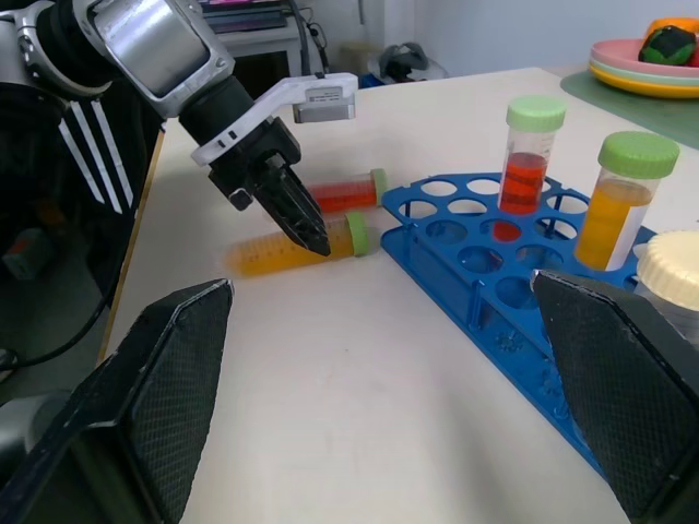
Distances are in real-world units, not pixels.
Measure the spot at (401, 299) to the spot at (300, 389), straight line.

About 3.8 inches

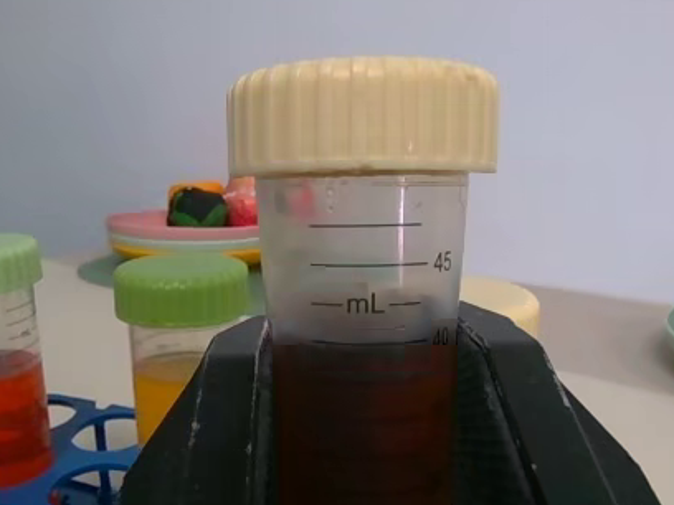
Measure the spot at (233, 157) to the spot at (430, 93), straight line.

About 0.9 inches

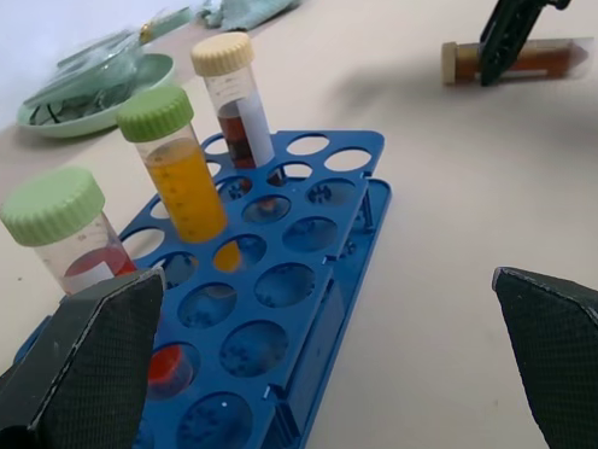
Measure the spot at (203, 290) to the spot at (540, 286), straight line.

About 6.4 inches

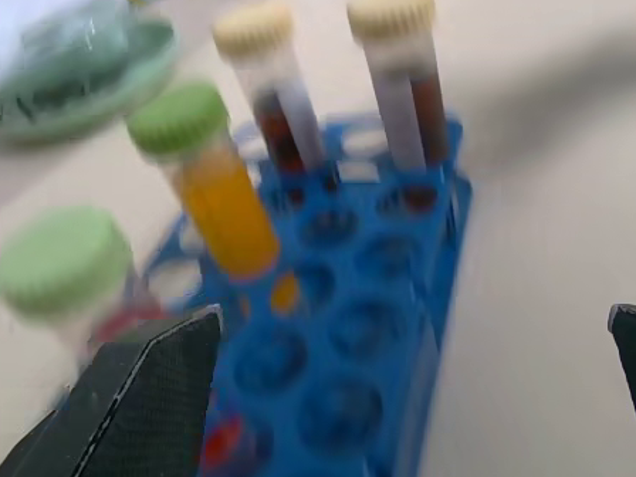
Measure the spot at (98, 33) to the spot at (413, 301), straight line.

About 17.0 inches

